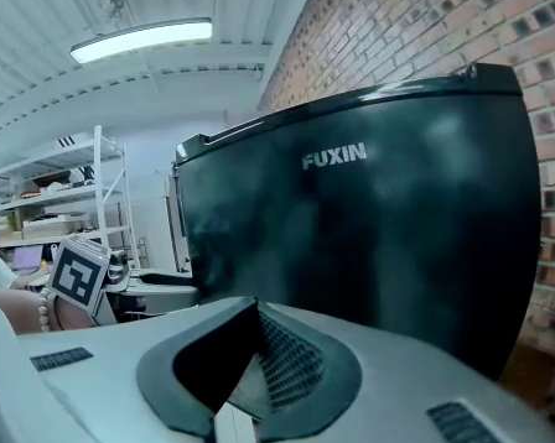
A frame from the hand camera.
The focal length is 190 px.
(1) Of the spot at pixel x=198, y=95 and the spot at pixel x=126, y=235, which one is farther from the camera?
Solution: The spot at pixel x=126, y=235.
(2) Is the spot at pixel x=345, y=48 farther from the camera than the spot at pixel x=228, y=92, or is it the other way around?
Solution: The spot at pixel x=228, y=92.
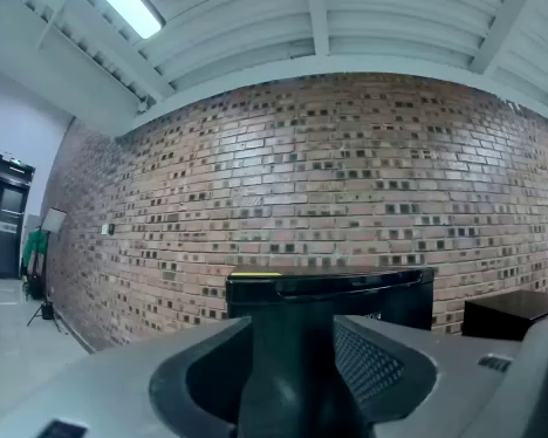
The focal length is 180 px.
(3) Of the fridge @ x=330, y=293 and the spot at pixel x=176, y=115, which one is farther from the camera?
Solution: The spot at pixel x=176, y=115.
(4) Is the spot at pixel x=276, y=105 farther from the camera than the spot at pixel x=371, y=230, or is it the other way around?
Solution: The spot at pixel x=276, y=105.
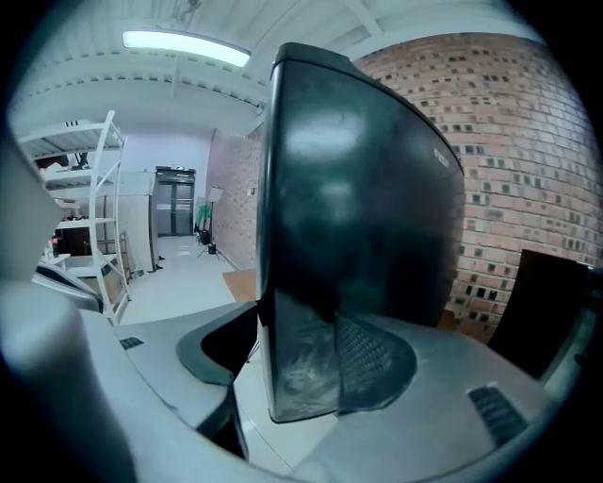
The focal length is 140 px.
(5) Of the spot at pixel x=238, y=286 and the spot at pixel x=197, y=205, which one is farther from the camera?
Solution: The spot at pixel x=197, y=205.
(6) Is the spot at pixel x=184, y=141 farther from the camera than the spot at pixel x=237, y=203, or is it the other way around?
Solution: The spot at pixel x=184, y=141.
